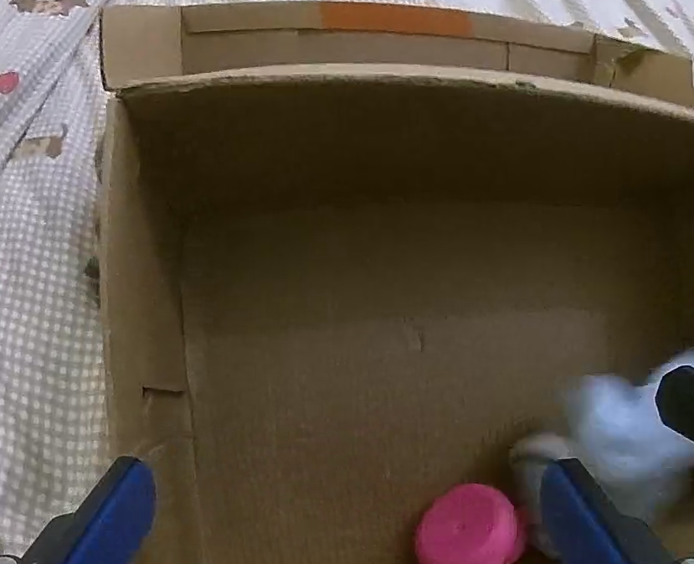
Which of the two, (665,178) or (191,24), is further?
(191,24)

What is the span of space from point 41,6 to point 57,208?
246 millimetres

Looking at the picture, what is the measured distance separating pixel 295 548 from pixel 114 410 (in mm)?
127

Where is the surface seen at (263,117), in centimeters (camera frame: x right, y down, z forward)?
(-2.6, -5.1, 15.4)

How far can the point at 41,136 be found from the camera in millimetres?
324

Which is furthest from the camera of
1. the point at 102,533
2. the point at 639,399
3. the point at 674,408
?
the point at 639,399

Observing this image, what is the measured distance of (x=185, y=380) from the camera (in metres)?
0.21

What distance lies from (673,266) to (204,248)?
0.854 feet

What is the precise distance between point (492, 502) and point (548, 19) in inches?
20.68

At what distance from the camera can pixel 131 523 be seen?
94mm

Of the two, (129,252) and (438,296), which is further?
(438,296)

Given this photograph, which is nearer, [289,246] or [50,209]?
[289,246]

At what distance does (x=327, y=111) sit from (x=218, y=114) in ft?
0.11

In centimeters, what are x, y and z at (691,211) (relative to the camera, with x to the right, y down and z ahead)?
(19.6, -4.3, 24.6)

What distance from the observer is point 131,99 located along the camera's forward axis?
13.1 centimetres

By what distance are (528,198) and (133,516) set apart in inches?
8.85

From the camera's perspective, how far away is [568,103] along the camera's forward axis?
0.517ft

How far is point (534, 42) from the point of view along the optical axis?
1.038ft

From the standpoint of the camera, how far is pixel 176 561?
0.14 metres

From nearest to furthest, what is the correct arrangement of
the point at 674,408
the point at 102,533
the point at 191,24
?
the point at 102,533 < the point at 674,408 < the point at 191,24

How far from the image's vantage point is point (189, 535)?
173mm

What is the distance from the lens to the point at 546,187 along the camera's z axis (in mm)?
234

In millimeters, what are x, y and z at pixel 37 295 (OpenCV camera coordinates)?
(-176, 5, 255)
